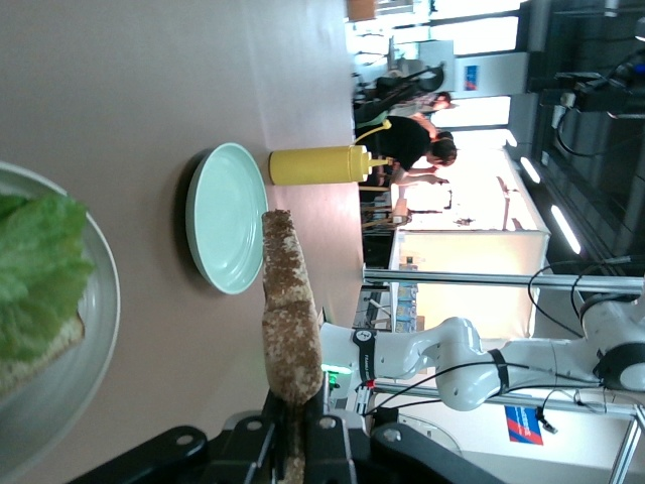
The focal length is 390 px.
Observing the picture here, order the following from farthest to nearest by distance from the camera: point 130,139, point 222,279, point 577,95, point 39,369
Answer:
1. point 577,95
2. point 222,279
3. point 130,139
4. point 39,369

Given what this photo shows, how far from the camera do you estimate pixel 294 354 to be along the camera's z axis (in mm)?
130

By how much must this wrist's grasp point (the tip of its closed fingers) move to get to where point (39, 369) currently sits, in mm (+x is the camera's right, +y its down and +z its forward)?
(-194, 26, 113)

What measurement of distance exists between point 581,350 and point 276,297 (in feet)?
2.979

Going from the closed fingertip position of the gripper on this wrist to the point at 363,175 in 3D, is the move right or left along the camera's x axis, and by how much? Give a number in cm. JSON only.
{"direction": "right", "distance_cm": 7.5}

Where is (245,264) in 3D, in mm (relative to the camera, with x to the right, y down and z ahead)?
(-120, 28, 585)

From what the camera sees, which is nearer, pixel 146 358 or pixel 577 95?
pixel 146 358

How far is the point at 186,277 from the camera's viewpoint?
0.468m

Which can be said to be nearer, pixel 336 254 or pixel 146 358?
pixel 146 358

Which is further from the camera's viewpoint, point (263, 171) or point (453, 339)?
point (453, 339)

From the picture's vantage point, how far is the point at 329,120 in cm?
111.6

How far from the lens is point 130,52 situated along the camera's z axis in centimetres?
37.6

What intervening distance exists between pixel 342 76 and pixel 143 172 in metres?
1.029

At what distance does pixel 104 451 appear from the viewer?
350mm

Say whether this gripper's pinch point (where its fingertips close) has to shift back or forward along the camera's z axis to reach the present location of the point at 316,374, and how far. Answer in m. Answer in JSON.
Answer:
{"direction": "back", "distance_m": 0.032}

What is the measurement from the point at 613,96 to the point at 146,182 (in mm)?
652

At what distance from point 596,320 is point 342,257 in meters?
0.709

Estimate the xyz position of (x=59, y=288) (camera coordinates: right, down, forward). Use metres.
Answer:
(-0.189, 0.030, 0.275)

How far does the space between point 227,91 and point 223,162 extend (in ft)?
0.377

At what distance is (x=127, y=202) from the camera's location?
0.374 metres

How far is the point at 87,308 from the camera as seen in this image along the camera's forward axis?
1.037ft

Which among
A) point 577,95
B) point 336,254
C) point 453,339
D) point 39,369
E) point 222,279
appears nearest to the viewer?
point 39,369

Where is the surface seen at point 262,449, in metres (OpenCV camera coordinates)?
(-0.017, 0.055, 0.105)

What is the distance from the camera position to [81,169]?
32.5 centimetres

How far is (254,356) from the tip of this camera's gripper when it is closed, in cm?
51.5

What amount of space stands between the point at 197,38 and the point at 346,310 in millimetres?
1033

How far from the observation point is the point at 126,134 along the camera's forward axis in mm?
372
